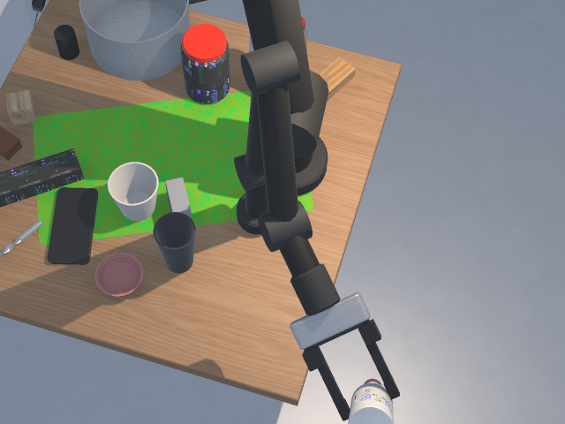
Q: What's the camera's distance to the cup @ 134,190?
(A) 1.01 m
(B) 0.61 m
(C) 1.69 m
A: (C) 1.69 m
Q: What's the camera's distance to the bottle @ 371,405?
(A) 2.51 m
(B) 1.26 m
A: (B) 1.26 m
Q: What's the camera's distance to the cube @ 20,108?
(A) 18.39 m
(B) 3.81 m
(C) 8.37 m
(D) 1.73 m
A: (D) 1.73 m
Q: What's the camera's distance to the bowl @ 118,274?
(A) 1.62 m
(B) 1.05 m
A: (A) 1.62 m
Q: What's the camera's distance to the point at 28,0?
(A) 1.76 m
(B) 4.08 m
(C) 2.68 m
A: (C) 2.68 m
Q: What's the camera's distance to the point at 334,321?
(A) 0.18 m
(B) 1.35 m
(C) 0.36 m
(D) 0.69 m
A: (B) 1.35 m
